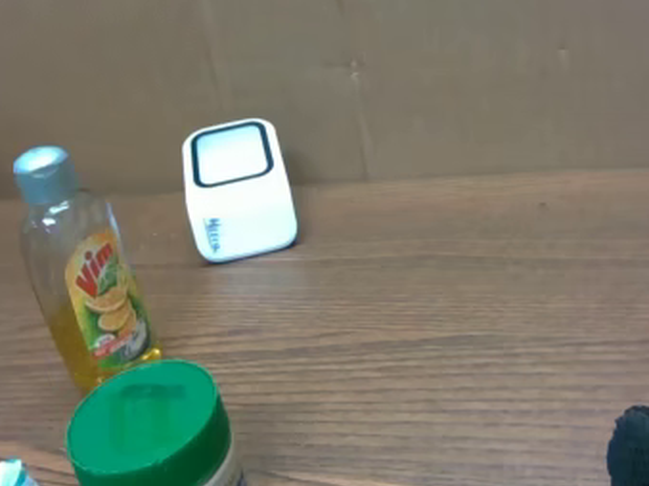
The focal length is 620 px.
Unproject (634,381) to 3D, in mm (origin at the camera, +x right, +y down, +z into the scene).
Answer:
(170, 76, 347)

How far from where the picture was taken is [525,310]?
16.43 inches

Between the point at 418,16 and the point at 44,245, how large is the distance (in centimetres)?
37.9

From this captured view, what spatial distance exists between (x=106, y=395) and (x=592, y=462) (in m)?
0.232

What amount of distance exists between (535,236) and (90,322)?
33.8cm

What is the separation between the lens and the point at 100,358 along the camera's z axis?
38.9cm

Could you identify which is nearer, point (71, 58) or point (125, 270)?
point (125, 270)

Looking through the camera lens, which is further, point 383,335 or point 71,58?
point 71,58

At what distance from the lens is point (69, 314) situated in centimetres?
37.7

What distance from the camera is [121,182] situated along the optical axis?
0.750m

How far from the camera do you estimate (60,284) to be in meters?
0.369

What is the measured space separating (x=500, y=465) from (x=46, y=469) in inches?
10.03

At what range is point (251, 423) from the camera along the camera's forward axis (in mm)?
369

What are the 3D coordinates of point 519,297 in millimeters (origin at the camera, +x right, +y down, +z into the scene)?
(134, 37, 431)

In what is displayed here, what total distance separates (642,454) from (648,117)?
53.6 cm

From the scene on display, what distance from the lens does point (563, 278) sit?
1.445 feet

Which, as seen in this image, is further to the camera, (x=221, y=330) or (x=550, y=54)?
(x=550, y=54)

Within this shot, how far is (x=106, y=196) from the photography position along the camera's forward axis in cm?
75.9

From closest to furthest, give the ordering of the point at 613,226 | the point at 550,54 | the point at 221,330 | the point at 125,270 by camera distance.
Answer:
1. the point at 125,270
2. the point at 221,330
3. the point at 613,226
4. the point at 550,54

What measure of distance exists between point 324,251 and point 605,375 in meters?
0.251

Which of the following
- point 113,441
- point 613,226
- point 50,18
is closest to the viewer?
point 113,441

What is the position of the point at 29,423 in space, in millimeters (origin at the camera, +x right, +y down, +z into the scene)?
(-190, 116, 401)

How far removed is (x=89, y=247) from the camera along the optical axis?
14.43 inches
